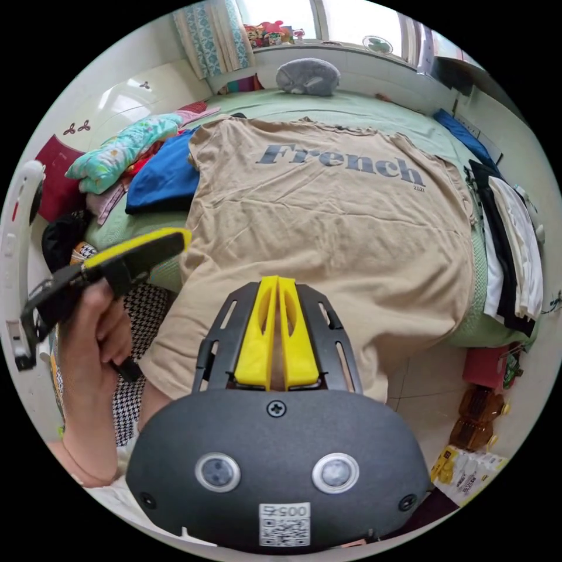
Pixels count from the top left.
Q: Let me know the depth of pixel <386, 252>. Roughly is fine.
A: Pixel <386, 252> sits about 19 cm away.
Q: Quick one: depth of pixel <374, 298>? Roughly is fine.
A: It's about 19 cm away.
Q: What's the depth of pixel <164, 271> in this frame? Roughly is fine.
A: Around 29 cm.
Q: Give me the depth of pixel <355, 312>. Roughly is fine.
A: That's 19 cm.
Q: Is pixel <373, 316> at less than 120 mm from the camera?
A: No.
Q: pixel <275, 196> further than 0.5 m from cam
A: No.
